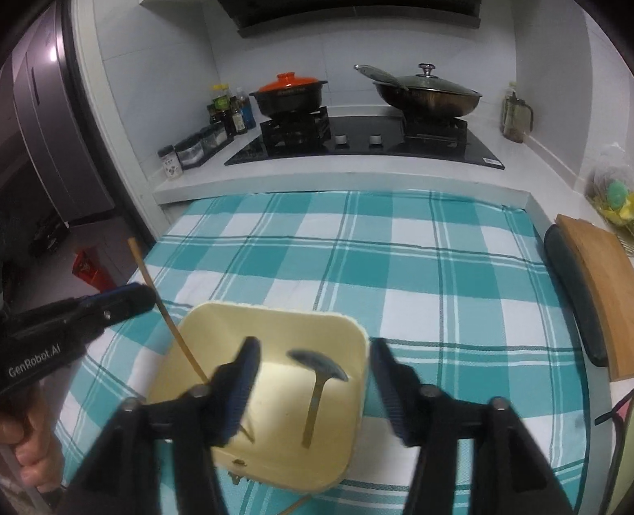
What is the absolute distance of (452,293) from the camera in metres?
0.313

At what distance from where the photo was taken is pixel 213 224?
533mm

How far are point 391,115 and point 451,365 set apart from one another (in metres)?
0.928

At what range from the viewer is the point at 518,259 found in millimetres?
333

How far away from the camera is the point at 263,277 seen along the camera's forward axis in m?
0.390

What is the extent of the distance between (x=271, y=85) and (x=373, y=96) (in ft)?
1.421

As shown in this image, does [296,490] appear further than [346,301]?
No

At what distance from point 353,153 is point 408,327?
43.2 centimetres

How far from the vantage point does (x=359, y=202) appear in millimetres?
495

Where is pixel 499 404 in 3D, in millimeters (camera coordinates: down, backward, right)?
(49, -58, 64)

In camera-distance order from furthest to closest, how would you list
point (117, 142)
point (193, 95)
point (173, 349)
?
point (193, 95) > point (117, 142) > point (173, 349)

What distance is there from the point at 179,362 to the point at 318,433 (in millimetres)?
157

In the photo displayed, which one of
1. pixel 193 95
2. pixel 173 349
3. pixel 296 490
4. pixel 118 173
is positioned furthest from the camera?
pixel 193 95

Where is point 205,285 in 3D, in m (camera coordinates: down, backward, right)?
(0.046, -0.398, -0.191)

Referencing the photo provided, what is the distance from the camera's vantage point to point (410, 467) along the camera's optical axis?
0.170 metres

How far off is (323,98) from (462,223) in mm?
794

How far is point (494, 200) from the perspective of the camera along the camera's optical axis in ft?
1.421

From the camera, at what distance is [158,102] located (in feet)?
1.945

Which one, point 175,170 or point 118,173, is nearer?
point 118,173

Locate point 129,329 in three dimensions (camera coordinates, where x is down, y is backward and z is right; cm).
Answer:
(12.4, -34.7, -33.9)

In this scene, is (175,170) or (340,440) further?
(175,170)

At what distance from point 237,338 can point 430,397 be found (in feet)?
0.657

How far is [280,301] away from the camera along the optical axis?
0.351 meters
